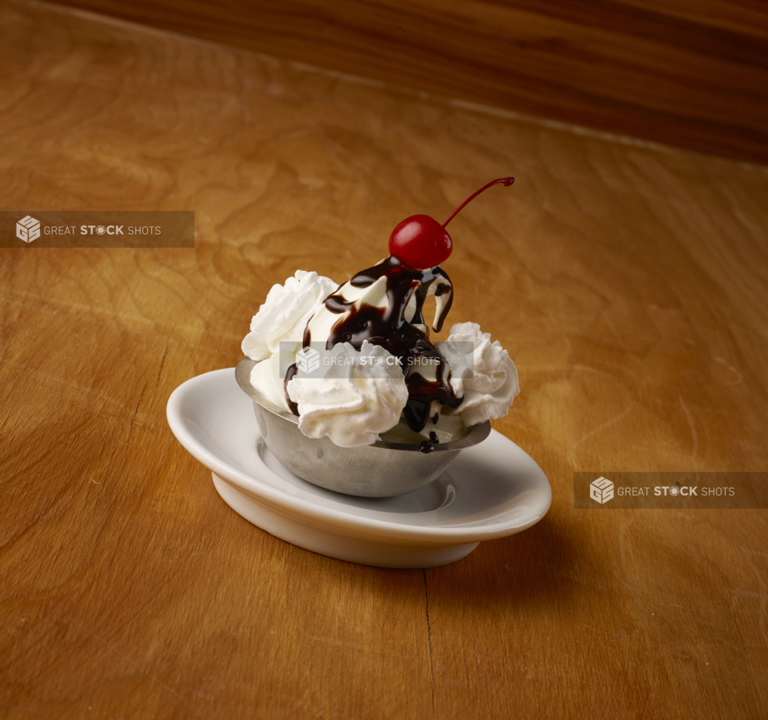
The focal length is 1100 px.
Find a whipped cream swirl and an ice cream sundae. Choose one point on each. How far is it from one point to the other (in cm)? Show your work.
Whipped cream swirl: at (352, 396), depth: about 37.6 cm
Ice cream sundae: at (378, 350), depth: about 38.7 cm
Gap in the image plane: about 1.8 cm
Depth gap = 38.7 - 37.6 = 1.1 cm
Distance = sqrt(gap in the image plane^2 + depth gap^2) = sqrt(1.8^2 + 1.1^2) = 2.1 cm
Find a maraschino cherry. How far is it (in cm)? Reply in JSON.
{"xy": [428, 235], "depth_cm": 40.0}
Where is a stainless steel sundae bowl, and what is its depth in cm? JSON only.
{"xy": [350, 461], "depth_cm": 39.1}
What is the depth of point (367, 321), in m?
0.401
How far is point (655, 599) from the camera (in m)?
0.427
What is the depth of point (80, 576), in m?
0.363
